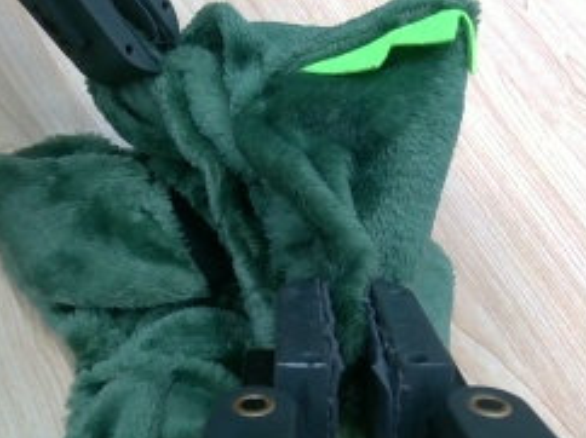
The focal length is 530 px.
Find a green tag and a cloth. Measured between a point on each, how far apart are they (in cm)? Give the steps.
Green tag: at (434, 30), depth ≈ 12.9 cm
Cloth: at (269, 185), depth ≈ 12.7 cm
Difference in the image plane ≈ 5.6 cm
Depth difference = 12.9 - 12.7 = 0.2 cm
Total distance = √(difference in the image plane² + depth difference²) = √(5.6² + 0.2²) = 5.6 cm
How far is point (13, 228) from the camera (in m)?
0.161
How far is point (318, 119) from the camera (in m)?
0.135
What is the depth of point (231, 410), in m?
0.069
